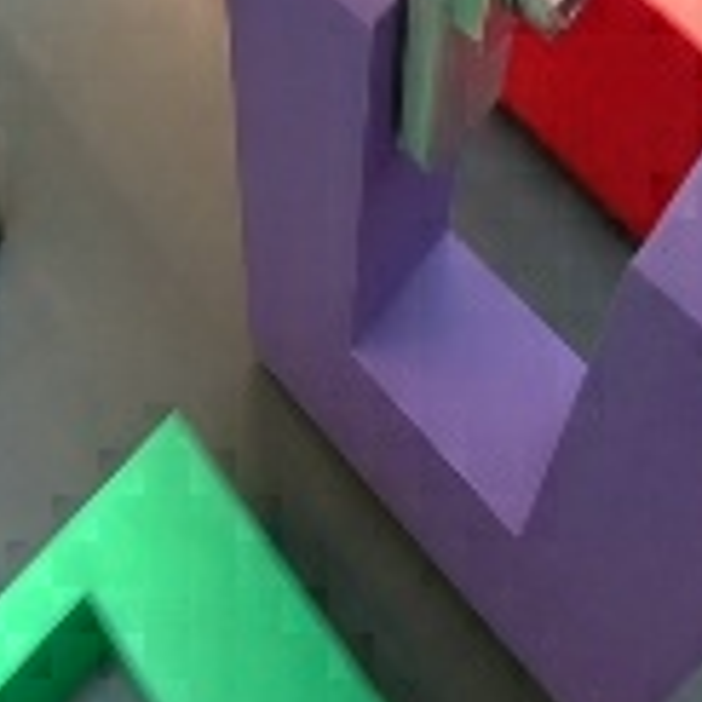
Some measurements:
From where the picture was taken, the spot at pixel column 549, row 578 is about one hundred seventy-two millimetres away.
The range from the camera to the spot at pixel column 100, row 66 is two hundred forty millimetres.
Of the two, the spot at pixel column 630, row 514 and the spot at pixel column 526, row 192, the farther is the spot at pixel column 526, row 192.
